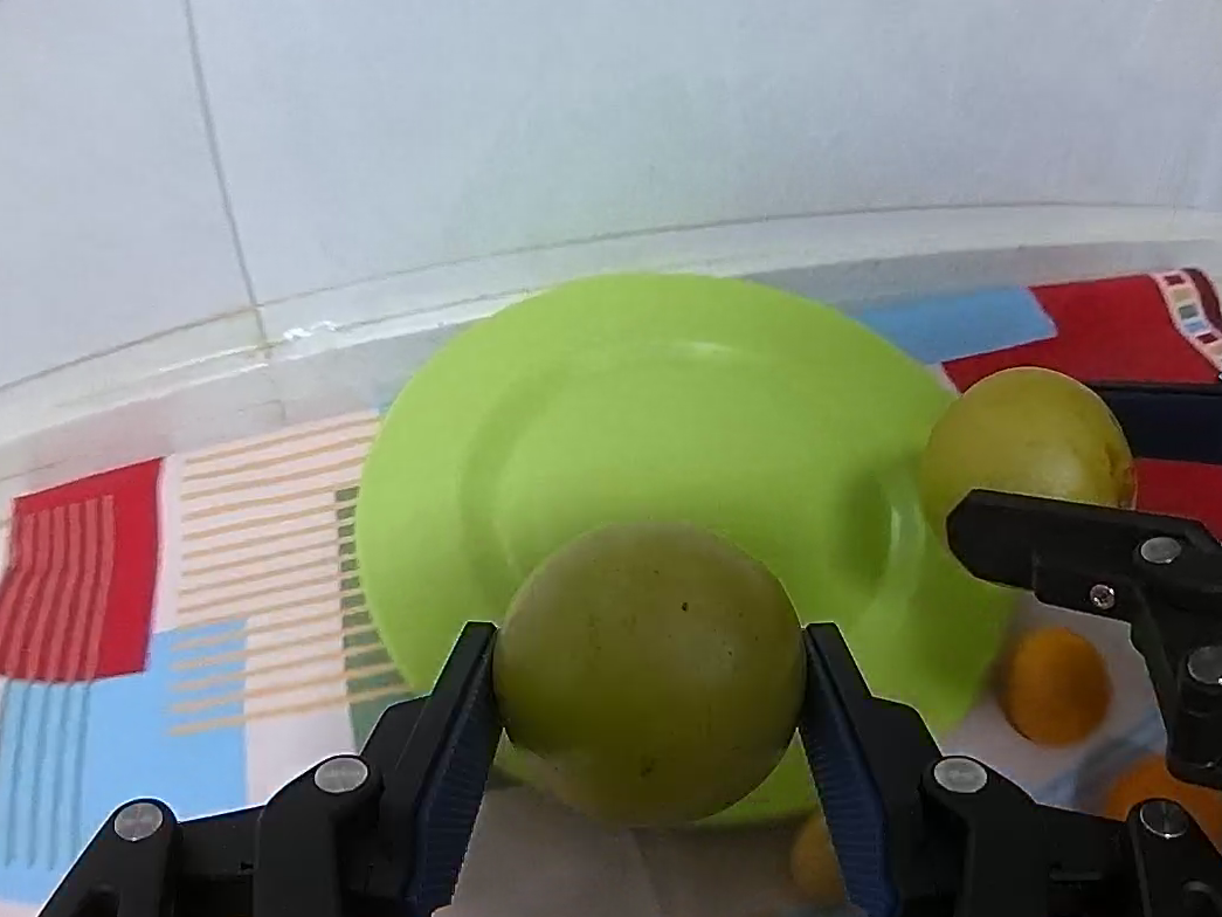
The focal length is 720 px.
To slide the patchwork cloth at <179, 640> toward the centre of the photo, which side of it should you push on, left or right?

left

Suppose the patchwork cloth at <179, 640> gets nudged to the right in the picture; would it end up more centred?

yes

